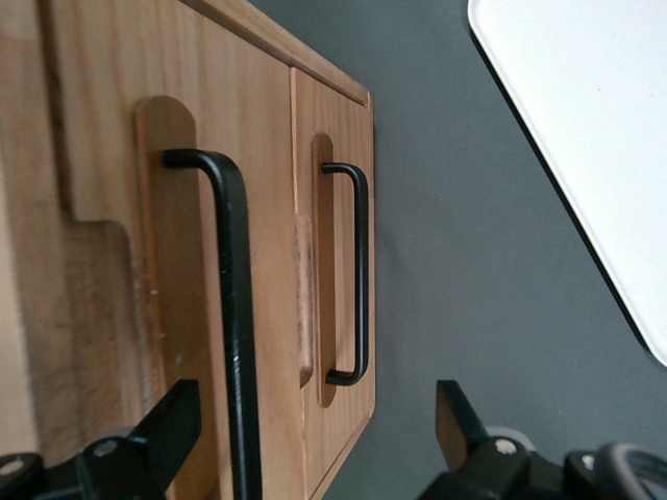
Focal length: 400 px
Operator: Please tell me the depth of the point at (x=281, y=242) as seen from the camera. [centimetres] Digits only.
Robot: 25.1
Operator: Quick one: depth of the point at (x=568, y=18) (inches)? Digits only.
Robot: 13.1
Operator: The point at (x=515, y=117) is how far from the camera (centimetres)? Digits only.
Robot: 35.9
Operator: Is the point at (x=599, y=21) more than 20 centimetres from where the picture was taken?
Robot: Yes.
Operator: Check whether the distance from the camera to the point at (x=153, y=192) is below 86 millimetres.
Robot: No.
